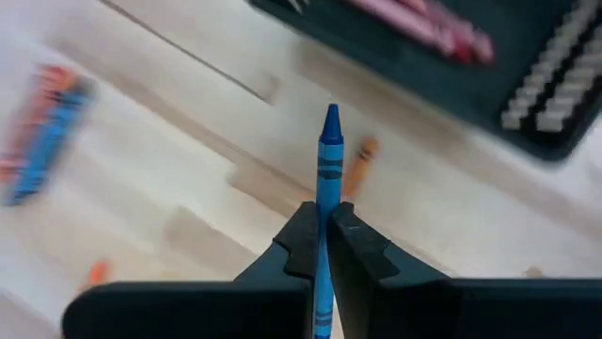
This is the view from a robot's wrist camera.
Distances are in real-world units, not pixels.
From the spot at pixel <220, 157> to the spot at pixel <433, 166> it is 13.1 cm.
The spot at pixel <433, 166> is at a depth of 18.0 cm.
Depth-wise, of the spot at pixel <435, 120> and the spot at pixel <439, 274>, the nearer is the spot at pixel <439, 274>.
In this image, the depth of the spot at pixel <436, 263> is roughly 18.4 cm.
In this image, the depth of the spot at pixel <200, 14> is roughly 19.2 cm.
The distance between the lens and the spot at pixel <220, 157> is 19.8 cm.
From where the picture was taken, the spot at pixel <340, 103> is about 18.4 cm away.
